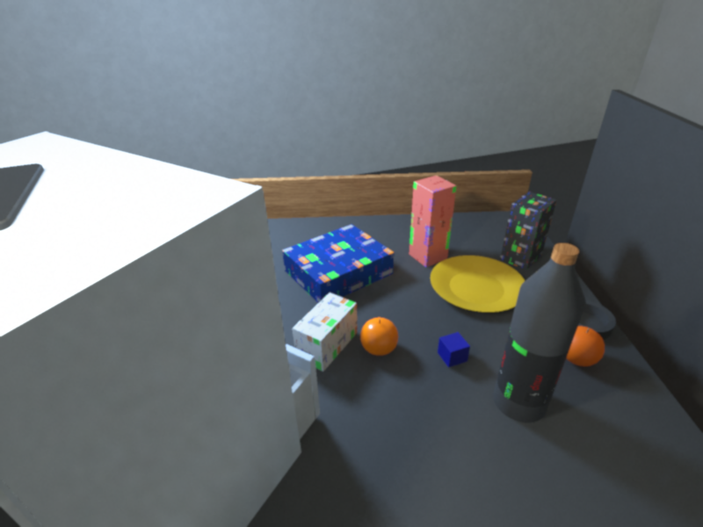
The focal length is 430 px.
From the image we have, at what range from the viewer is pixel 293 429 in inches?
25.01

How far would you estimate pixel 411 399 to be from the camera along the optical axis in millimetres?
758

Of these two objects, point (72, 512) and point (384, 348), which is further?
point (384, 348)

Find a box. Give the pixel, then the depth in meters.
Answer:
(326, 329), 0.792 meters

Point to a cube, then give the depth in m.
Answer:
(453, 350), 0.796 m

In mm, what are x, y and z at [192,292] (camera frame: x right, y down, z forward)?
(-140, 25, 384)

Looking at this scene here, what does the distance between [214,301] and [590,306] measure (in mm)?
818

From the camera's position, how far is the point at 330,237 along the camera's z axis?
109.2cm

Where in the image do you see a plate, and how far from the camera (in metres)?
[477,283], 1.022 metres

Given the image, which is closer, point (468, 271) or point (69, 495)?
point (69, 495)

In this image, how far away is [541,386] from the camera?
663 mm

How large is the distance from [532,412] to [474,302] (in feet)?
1.00

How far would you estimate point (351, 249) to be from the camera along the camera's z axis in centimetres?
104.6

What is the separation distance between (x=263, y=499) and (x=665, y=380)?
91.7 cm

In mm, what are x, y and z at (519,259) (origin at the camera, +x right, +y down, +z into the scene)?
(414, -10, 1068)

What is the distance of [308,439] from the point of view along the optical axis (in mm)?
697

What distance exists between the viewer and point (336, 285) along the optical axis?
0.96m

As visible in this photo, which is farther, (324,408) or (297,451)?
(324,408)

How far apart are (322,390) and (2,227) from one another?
21.44 inches

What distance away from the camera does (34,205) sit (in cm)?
40.4
